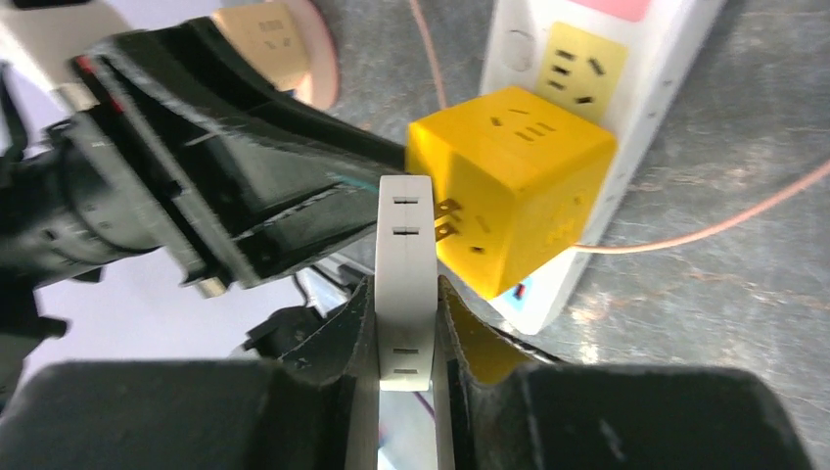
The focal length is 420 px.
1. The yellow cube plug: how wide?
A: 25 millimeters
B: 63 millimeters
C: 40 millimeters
B
